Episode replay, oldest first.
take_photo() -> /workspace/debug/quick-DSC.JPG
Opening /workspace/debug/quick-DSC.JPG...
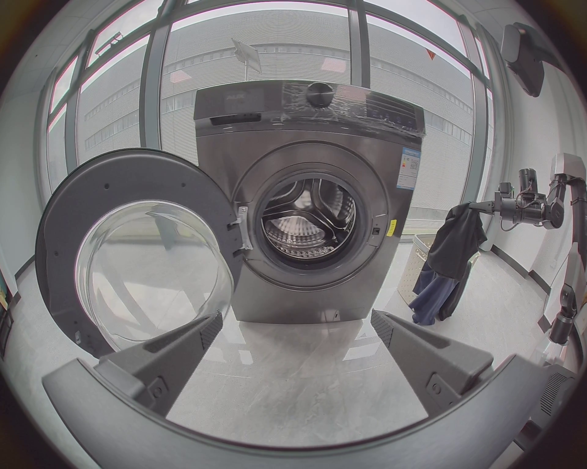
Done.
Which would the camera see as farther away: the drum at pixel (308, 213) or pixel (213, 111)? the drum at pixel (308, 213)
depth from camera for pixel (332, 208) ~72 centimeters
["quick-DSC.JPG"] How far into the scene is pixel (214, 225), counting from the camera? ~33 centimeters
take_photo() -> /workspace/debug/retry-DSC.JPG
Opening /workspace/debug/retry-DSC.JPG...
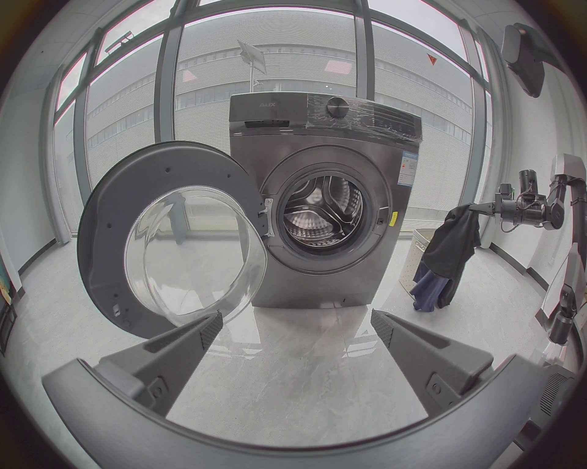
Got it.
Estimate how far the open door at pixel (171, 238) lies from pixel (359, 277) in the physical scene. ~66 centimeters
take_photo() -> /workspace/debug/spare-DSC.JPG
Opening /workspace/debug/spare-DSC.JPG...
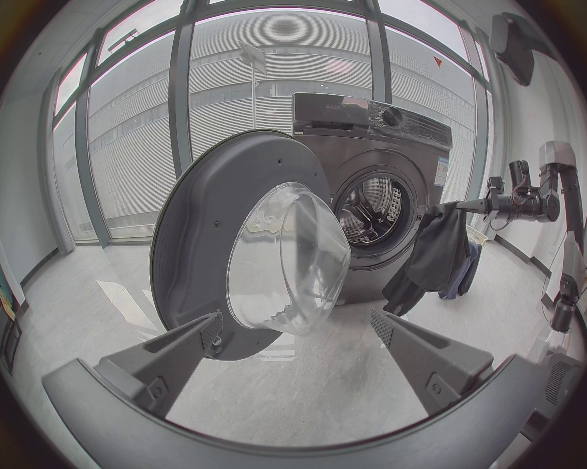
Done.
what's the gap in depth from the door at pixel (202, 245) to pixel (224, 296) ~4 centimeters
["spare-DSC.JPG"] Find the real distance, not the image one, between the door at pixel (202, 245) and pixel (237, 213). ~6 centimeters
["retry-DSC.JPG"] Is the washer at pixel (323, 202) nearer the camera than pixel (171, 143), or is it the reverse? pixel (171, 143)
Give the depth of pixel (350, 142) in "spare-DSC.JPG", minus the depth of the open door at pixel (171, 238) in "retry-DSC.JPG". 16 centimeters
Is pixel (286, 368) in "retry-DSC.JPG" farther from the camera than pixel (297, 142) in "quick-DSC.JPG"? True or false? true
